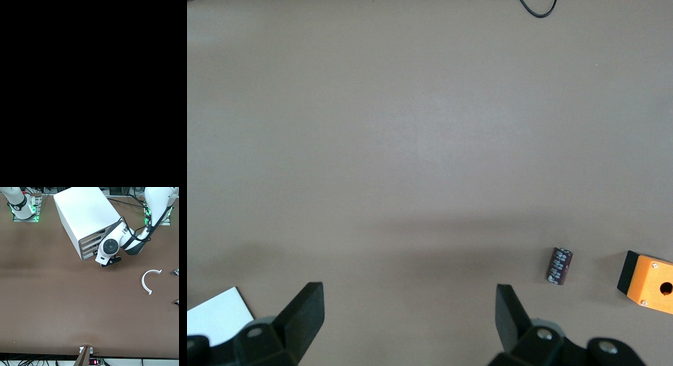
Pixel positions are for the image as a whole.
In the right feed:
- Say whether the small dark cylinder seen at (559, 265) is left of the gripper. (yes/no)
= No.
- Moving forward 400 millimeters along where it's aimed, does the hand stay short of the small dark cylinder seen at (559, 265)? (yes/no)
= No.
